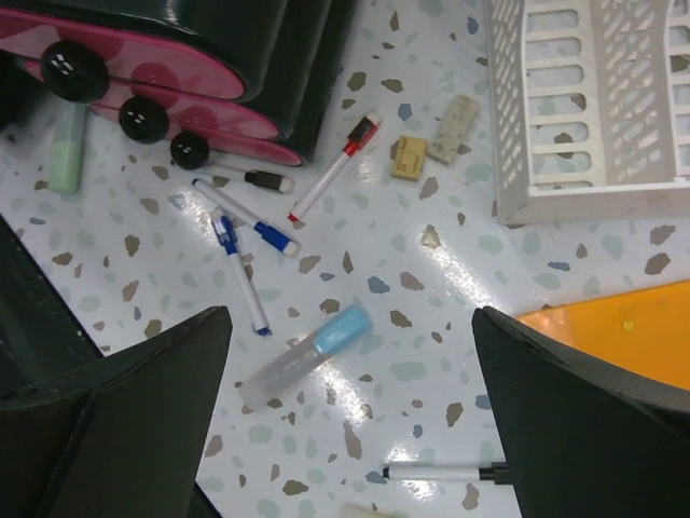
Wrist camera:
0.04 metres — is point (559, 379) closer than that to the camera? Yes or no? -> no
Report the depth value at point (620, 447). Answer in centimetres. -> 6.8 centimetres
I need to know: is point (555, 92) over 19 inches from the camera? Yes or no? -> no
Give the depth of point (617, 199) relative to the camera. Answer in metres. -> 0.258 metres
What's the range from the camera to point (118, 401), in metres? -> 0.080 metres
